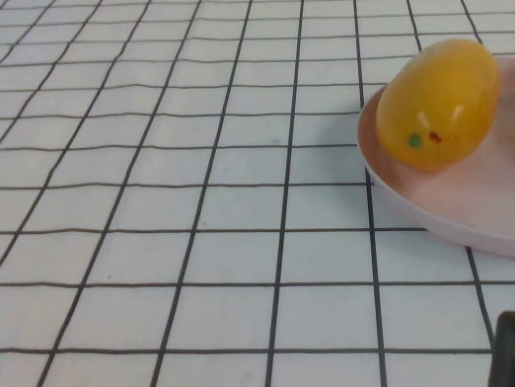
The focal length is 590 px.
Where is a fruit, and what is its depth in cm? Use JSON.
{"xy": [437, 106], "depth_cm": 29.9}
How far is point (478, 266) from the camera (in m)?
0.293
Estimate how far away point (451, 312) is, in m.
0.272
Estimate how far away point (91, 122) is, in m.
0.409
